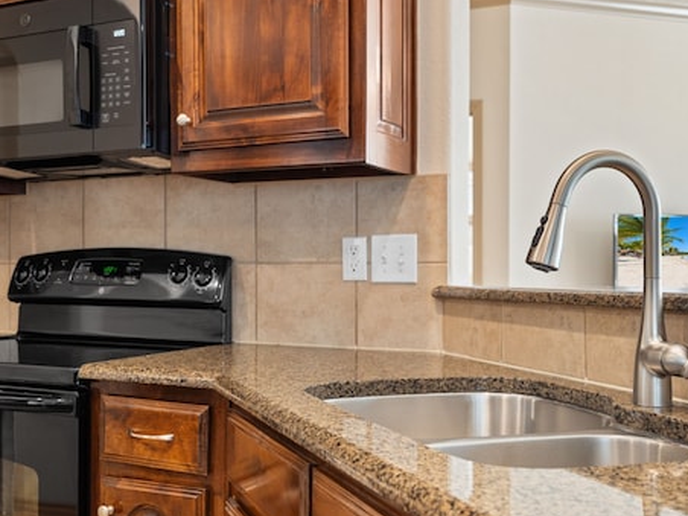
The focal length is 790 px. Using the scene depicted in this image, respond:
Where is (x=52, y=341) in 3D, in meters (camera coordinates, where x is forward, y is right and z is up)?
(2.34, -0.87, -0.25)

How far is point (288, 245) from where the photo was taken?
2.20m

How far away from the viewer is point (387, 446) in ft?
3.03

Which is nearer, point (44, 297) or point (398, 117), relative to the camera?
point (398, 117)

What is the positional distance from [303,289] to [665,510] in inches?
61.2

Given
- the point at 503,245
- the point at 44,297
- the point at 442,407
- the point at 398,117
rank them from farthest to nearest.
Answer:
the point at 503,245 → the point at 44,297 → the point at 398,117 → the point at 442,407

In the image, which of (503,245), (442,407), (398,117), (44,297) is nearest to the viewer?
(442,407)

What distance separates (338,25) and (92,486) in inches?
45.3

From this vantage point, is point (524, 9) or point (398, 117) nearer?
point (398, 117)

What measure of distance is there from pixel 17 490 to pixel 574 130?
3847mm

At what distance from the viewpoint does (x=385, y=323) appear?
209cm

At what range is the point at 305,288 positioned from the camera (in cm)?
218

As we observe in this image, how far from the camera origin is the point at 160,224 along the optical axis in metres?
2.37

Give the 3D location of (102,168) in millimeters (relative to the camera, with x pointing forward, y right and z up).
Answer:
(2278, -700, 260)

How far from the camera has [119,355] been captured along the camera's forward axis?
200 cm

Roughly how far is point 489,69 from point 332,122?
3128mm

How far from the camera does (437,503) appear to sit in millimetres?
719

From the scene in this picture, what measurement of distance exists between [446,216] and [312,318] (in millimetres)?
468

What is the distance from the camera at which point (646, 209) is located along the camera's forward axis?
123 cm

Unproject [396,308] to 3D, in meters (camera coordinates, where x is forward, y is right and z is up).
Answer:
(2.07, 0.14, -0.13)

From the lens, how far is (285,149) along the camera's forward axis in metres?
1.81

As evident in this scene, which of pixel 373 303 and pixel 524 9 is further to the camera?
pixel 524 9

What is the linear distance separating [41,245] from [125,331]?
1.65 ft
